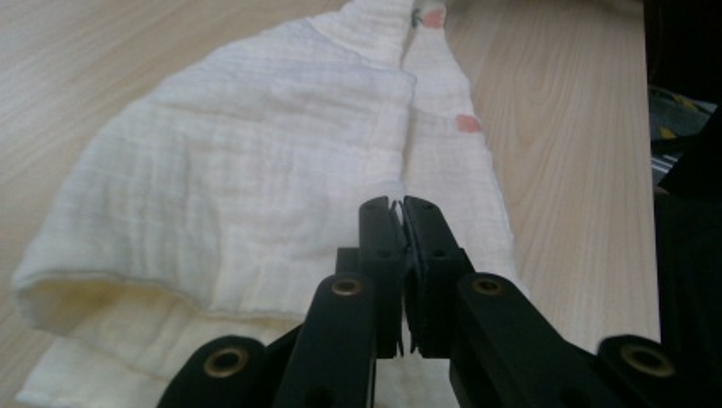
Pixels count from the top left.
1. Which is closer to the camera if you compare the surface at [675, 334] and the white cloth at pixel [230, 160]? Format: JSON
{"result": "white cloth at pixel [230, 160]"}
2. Estimate how far the surface at [573, 51] lies from the white cloth at pixel [230, 160] in the physical scene. [centimeters] No need to be exact. Format: JSON
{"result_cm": 25}
3. Which of the surface at [414, 107] or the surface at [573, 51] is the shorter distance from the camera? Format: JSON
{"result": "surface at [414, 107]"}
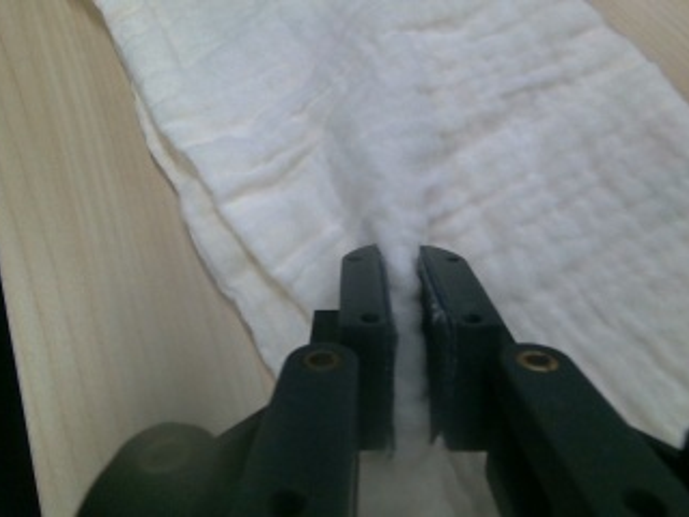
4. Which is closer to the camera if you compare the surface at [317, 438] and the surface at [414, 31]? Format: JSON
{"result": "surface at [317, 438]"}
5. Estimate how far the cloth at pixel [507, 162] lies from the surface at [677, 416] in the physical scene. [centimeters] No need to be exact. Format: JSON
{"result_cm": 7}
6. Which of the cloth at pixel [507, 162] or the surface at [3, 352] is the shorter distance from the camera? Format: JSON
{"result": "cloth at pixel [507, 162]"}
